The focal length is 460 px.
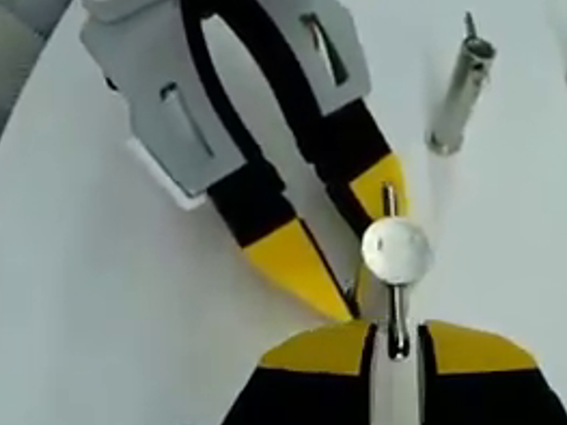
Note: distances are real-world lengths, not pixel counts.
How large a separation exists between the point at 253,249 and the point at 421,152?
103 millimetres

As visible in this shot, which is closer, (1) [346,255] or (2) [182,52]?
(2) [182,52]

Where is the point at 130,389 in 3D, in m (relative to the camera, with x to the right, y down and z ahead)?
(-0.063, 0.072, 0.166)

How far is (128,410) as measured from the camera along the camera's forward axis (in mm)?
162

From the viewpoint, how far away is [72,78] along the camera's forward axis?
0.772 feet

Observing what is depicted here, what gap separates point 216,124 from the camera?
0.14 meters

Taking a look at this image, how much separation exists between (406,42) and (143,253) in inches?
6.89

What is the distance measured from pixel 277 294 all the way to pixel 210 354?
3.6 centimetres

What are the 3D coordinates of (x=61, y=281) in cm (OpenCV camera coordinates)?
(-9.9, 3.4, 18.6)

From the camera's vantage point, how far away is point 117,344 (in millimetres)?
174

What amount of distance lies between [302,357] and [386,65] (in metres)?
0.17

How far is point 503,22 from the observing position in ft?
0.78

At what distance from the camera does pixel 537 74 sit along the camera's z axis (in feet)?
0.71

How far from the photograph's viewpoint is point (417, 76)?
221mm

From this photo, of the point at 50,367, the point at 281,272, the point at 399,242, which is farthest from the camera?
the point at 50,367

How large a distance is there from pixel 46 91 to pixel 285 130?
145mm

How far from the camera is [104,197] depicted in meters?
0.20

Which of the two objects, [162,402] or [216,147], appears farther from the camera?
[162,402]

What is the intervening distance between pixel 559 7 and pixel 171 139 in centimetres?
26.7

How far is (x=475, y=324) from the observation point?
166 mm

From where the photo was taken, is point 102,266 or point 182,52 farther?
point 102,266

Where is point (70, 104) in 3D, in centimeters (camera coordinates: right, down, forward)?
(-12.0, -5.2, 22.7)

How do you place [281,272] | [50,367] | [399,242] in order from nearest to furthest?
[399,242], [281,272], [50,367]
